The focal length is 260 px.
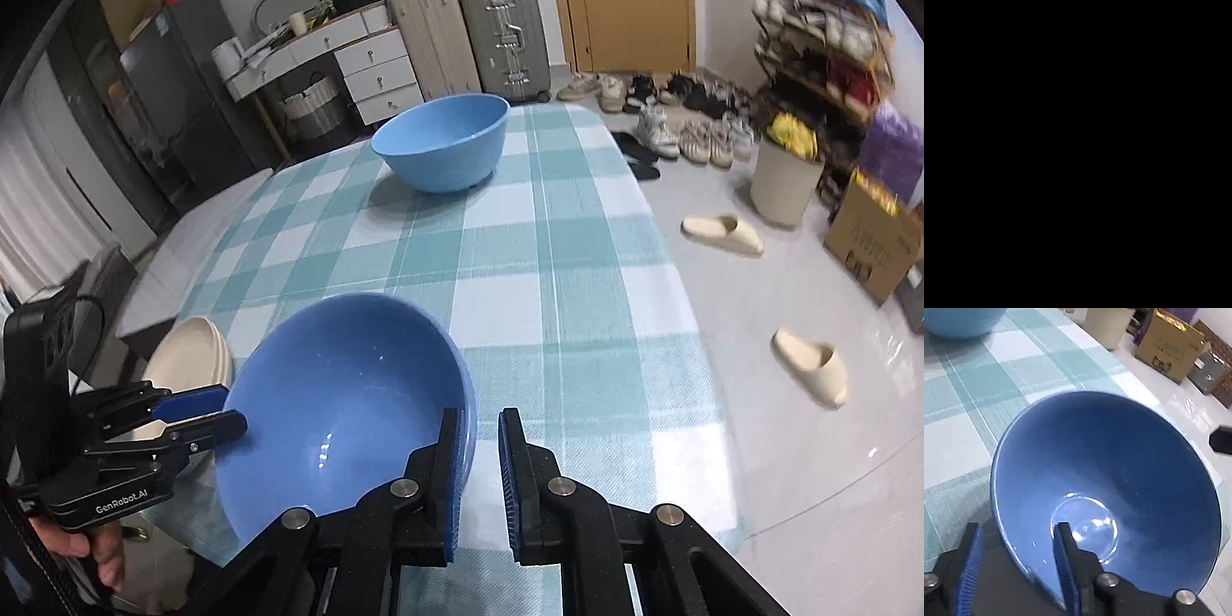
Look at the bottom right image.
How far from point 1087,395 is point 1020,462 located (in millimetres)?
74

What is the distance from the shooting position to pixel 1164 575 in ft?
0.568

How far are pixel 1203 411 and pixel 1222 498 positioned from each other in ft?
3.803

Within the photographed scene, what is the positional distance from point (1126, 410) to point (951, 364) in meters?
0.236

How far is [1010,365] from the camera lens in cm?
32.8

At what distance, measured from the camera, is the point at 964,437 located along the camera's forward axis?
245 millimetres

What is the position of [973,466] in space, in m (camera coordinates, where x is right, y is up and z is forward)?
(-0.097, -0.004, 0.232)

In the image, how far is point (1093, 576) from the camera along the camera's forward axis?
0.080 meters

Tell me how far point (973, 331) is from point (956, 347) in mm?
39

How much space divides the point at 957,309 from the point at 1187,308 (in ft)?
4.733

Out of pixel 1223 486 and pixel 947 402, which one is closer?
pixel 947 402

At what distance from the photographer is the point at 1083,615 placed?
6.6cm

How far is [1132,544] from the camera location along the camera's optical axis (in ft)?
0.700

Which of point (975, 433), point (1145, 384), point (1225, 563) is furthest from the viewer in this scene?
point (1145, 384)

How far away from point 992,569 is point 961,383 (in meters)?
0.218

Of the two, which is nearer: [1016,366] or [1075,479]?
[1075,479]

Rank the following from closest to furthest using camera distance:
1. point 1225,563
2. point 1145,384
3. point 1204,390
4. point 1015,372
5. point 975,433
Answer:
point 975,433 < point 1015,372 < point 1225,563 < point 1145,384 < point 1204,390

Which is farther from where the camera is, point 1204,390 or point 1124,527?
point 1204,390

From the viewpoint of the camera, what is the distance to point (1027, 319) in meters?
0.413

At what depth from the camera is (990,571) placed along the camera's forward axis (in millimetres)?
188

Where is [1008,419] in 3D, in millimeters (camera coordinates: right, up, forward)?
(-75, 46, 276)

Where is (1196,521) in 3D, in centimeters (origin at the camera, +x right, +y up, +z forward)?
(9.5, -4.5, 18.7)

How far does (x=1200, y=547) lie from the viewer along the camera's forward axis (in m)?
0.171
